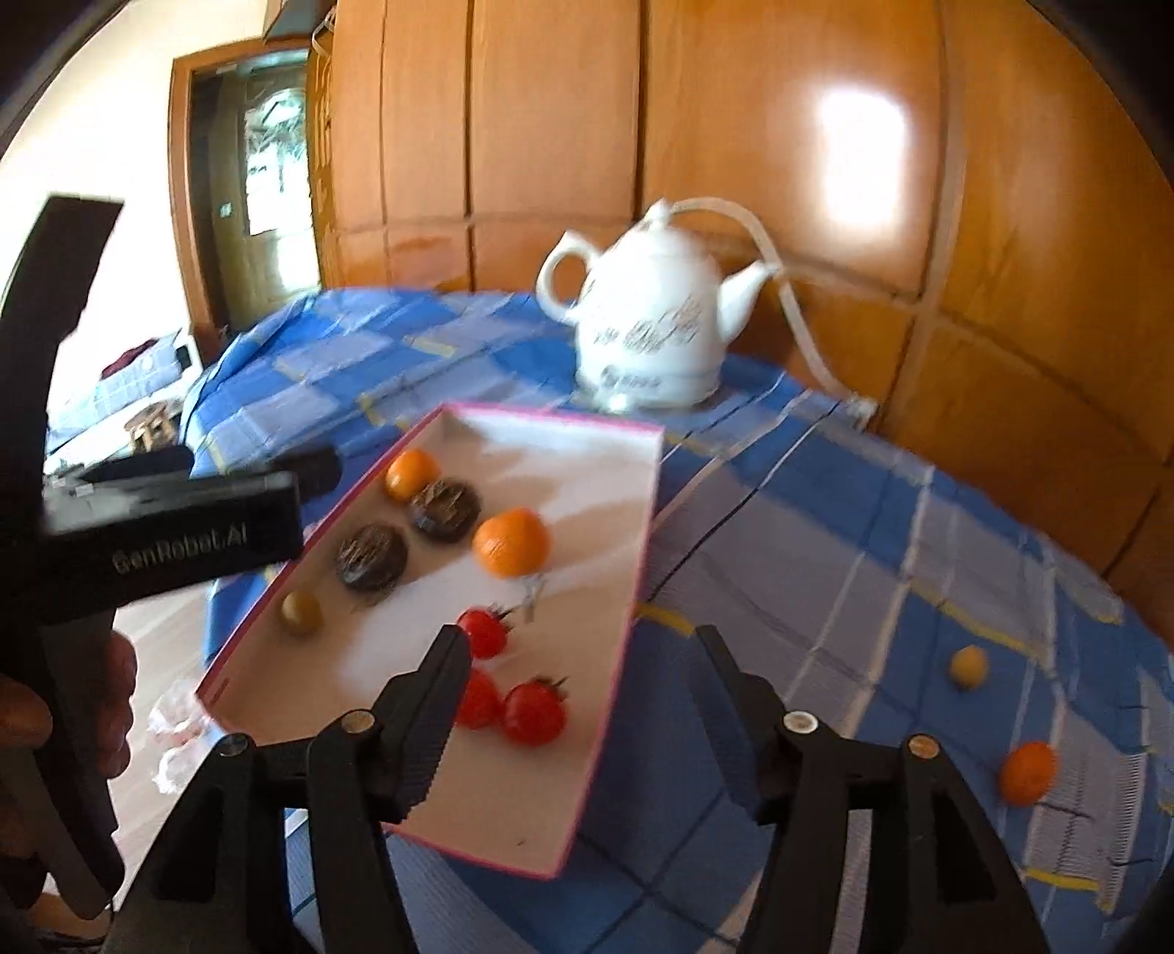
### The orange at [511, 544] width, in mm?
40 mm.

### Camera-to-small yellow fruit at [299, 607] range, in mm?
202 mm.

